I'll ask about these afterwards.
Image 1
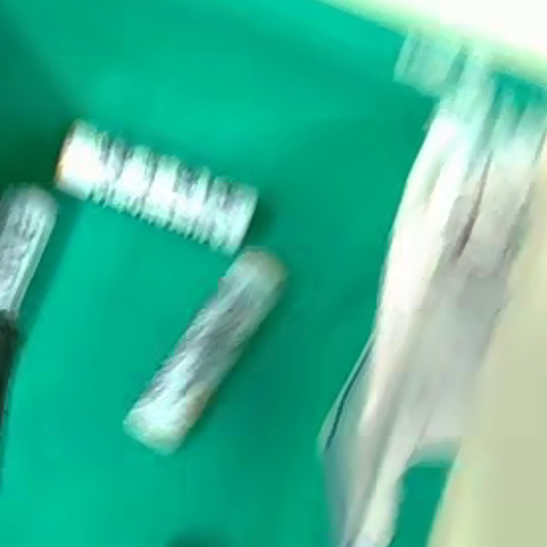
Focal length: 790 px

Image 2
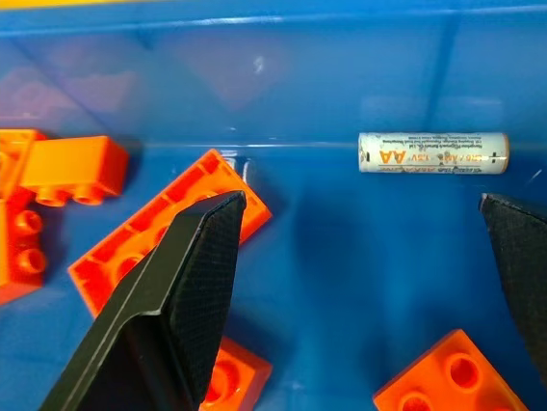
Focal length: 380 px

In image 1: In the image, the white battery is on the left.
